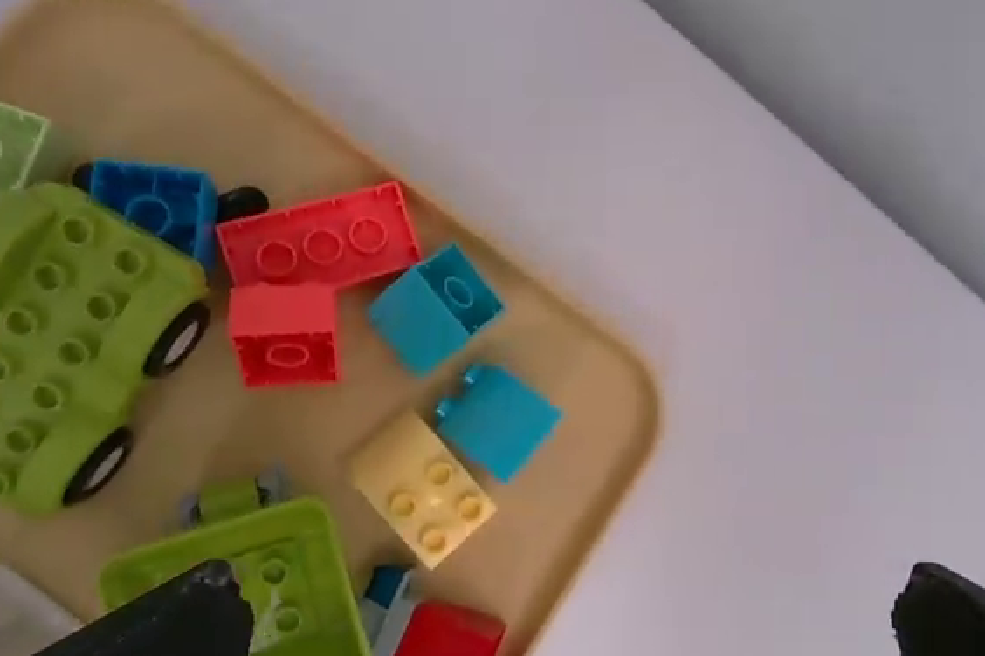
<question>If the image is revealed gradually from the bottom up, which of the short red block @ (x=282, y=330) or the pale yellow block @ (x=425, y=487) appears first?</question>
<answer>the pale yellow block</answer>
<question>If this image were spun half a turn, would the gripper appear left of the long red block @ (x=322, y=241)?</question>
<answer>yes</answer>
